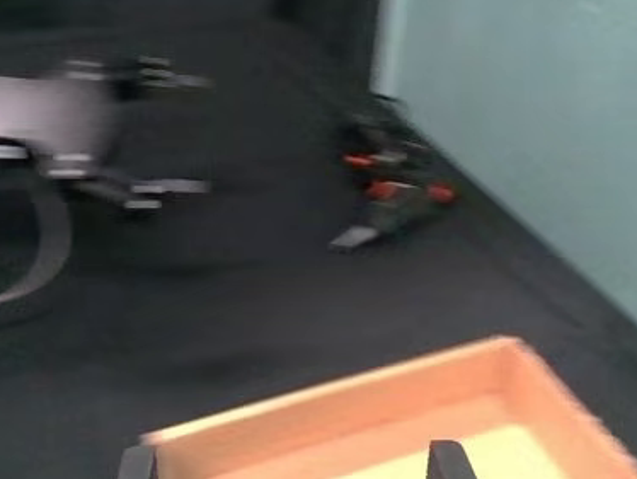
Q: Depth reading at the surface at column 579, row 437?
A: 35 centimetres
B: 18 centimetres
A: A
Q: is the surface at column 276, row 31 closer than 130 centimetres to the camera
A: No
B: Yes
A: B
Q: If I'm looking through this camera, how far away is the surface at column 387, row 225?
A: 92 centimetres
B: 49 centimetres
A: B
